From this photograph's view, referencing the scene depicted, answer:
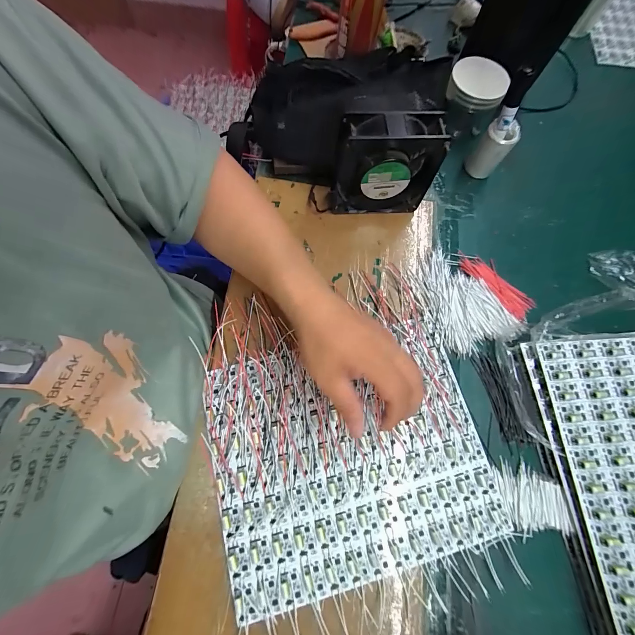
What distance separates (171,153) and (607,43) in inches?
30.44

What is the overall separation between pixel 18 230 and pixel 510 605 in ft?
1.624

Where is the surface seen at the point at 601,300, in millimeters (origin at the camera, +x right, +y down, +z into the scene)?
(371, -22, 381)

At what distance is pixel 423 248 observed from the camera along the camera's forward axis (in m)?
0.399

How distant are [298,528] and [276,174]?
0.444m

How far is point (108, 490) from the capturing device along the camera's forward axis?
0.254 meters

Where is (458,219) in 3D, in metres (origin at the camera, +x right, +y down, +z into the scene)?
(0.204, -0.142, 0.421)

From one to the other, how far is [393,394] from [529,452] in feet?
0.706

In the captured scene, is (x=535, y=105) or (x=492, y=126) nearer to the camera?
(x=492, y=126)

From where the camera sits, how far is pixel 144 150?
0.232 metres

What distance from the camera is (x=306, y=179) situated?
1.399 feet

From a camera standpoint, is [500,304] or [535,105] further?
[535,105]

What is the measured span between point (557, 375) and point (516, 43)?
1.478 feet

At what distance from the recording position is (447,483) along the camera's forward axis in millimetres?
315

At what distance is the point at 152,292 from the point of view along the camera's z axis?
10.10 inches

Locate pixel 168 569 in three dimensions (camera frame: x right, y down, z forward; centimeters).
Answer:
(-14.7, 24.8, 28.7)

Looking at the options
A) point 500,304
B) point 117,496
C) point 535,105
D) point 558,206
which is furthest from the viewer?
point 535,105

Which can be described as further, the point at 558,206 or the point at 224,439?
the point at 558,206

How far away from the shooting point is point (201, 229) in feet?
1.153

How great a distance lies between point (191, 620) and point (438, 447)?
29.8cm

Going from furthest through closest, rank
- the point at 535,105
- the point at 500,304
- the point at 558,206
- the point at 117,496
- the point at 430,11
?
the point at 430,11, the point at 535,105, the point at 558,206, the point at 500,304, the point at 117,496

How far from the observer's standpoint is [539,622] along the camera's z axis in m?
0.287

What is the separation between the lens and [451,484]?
0.315 metres
